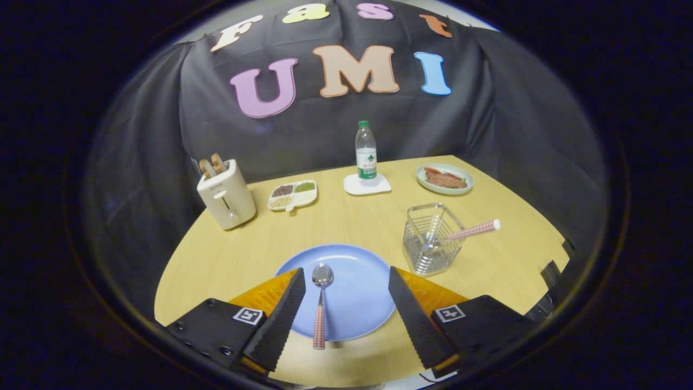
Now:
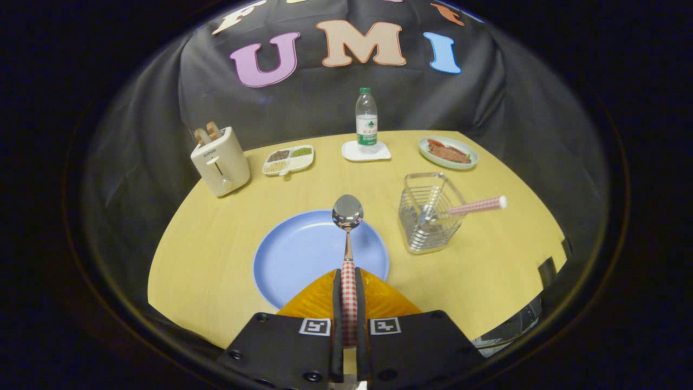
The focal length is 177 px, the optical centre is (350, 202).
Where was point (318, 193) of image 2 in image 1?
[324, 227]
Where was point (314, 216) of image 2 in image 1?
[323, 250]
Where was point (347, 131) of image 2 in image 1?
[347, 164]
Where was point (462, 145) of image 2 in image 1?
[457, 169]
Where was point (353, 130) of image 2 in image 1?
[353, 163]
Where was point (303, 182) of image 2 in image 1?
[309, 217]
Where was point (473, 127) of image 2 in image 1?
[466, 148]
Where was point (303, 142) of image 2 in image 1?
[306, 177]
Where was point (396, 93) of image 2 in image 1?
[391, 123]
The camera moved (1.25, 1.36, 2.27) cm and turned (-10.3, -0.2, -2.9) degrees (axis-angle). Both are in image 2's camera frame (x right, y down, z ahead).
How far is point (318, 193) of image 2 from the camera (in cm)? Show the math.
Match in image 1: (324, 227)
Lens distortion: small
Without the rotation = (324, 227) rotated by (10.3, 0.2, 2.9) degrees = (324, 194)
Disparity in x = 324 − 318 = 6 px, too small to triangulate
Depth by eye ≈ 40.3 cm
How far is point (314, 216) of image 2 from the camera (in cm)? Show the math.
Match in image 1: (323, 250)
Lens distortion: too large to triangulate
Depth by eye ≈ 31.7 cm
